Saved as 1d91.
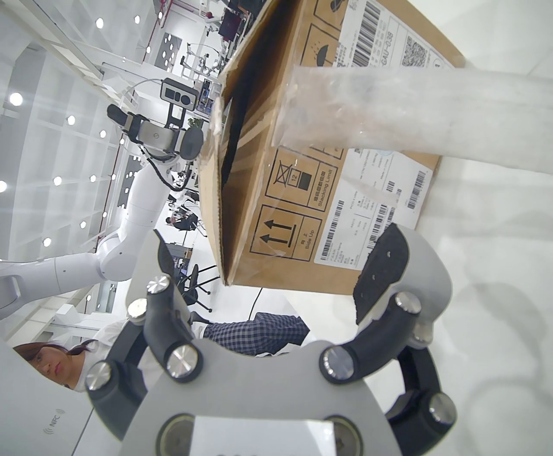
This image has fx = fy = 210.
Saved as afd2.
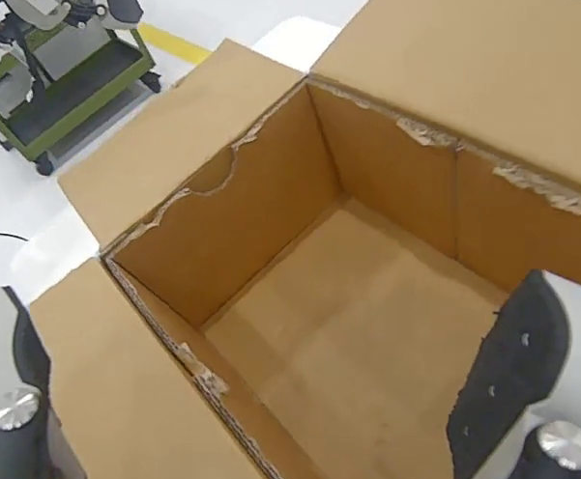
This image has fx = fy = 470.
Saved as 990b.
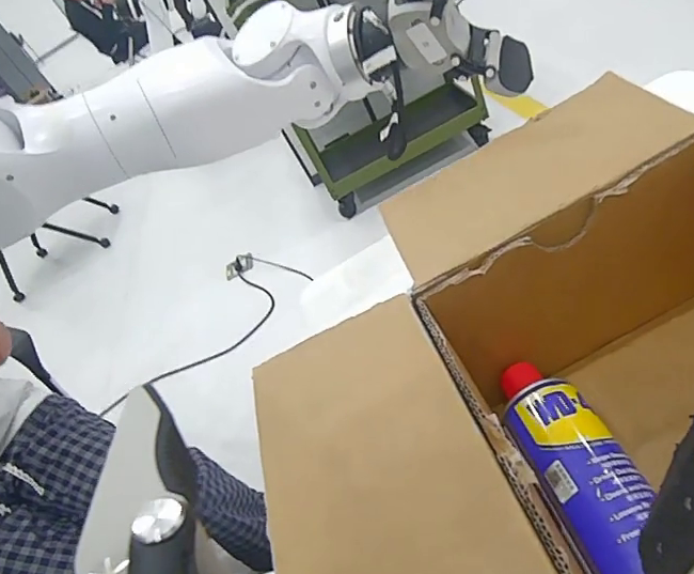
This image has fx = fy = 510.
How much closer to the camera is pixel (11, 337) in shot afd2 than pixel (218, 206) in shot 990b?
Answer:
101.1 inches
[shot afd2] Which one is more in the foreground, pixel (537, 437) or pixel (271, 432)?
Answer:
pixel (537, 437)
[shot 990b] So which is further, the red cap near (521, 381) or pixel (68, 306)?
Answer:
pixel (68, 306)
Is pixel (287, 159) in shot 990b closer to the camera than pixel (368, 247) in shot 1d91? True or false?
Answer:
false
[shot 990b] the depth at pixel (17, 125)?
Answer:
about 19.0 inches
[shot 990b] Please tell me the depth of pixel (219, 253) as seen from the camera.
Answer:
about 91.8 inches
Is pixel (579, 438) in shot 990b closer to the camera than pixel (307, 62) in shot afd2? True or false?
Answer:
true
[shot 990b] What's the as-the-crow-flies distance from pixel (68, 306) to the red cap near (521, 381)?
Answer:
about 103.8 inches
